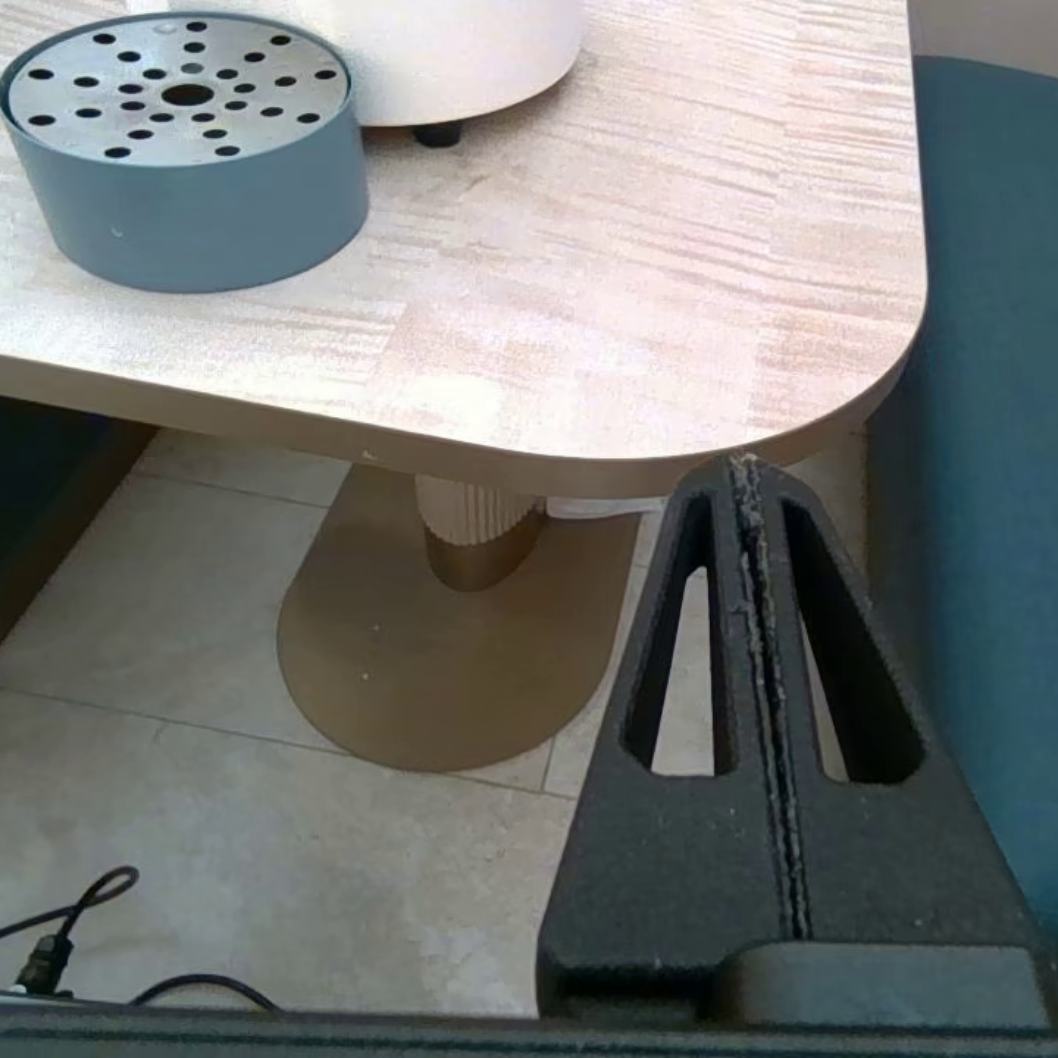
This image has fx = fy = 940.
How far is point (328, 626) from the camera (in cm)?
109.4
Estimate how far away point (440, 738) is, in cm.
102.0
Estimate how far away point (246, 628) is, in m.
1.078
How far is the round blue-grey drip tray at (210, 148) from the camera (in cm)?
31.2
